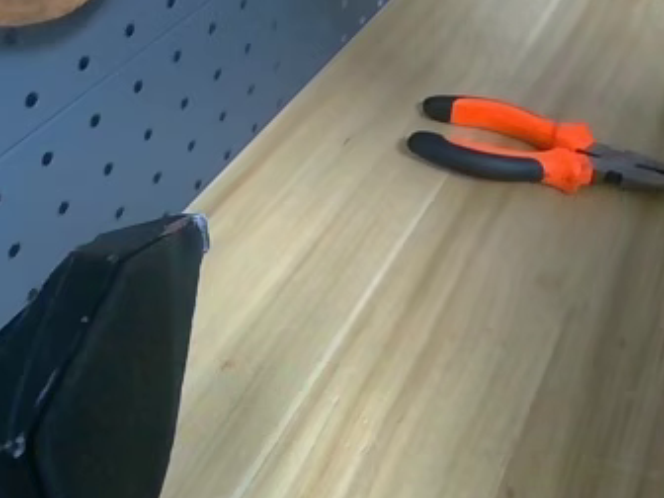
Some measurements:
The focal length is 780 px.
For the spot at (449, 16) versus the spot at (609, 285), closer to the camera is the spot at (609, 285).
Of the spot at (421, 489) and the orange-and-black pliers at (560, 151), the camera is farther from the orange-and-black pliers at (560, 151).
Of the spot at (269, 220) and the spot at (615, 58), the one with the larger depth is the spot at (615, 58).
